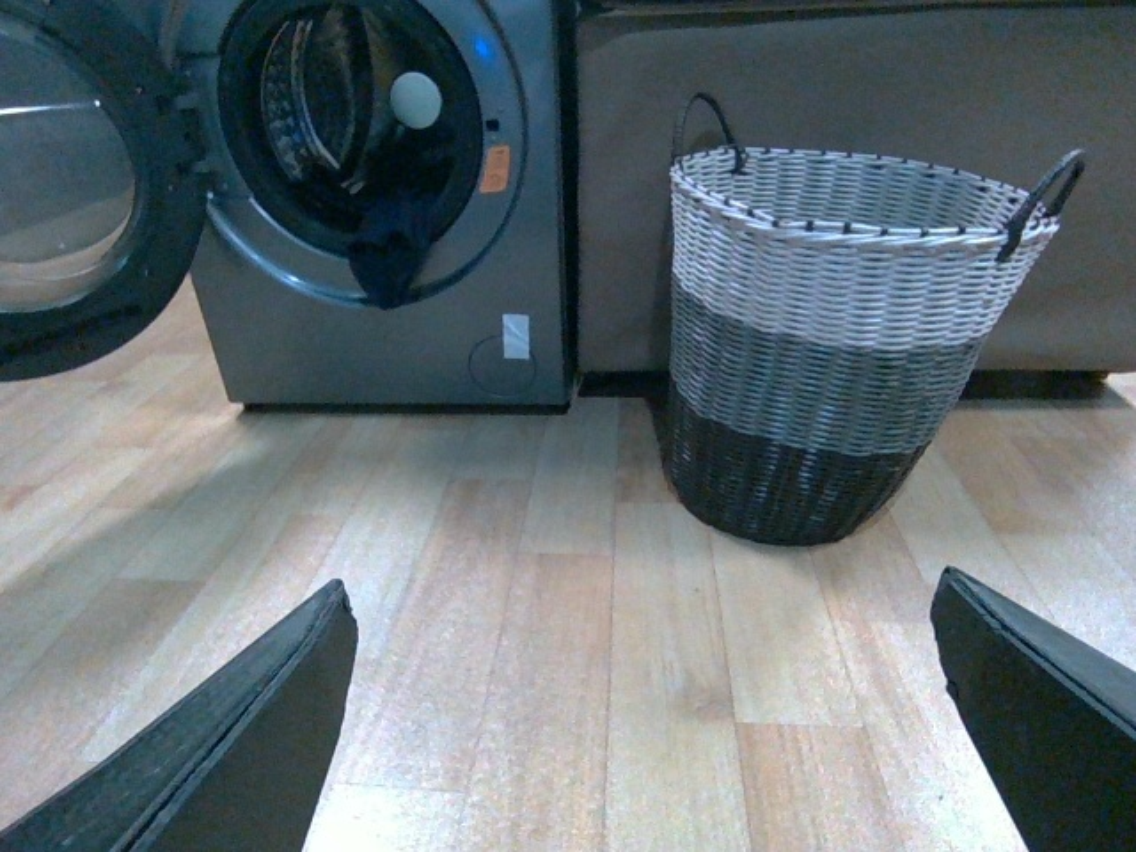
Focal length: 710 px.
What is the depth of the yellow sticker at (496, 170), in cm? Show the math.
True size ≈ 6.2 cm
Edges: (496, 146), (496, 192)
Size in the image = 192 - 146 = 46 px
Distance from the camera = focal length * true size / size in the image = 710 * 6.2 / 46 = 95.7 cm
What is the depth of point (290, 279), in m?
1.109
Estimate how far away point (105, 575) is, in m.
0.924
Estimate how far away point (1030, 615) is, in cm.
8.8
